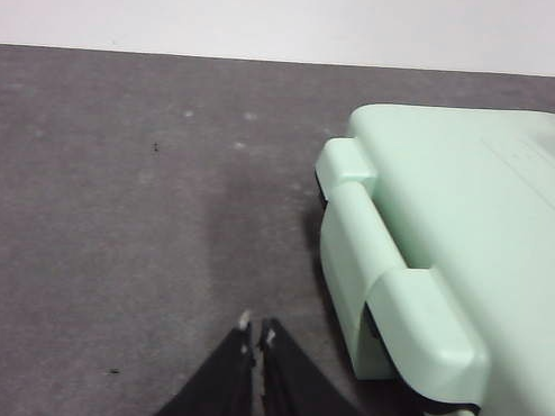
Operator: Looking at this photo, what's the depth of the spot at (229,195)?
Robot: 0.394m
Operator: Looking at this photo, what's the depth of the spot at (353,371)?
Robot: 0.262m
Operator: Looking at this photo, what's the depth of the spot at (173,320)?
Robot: 0.278m
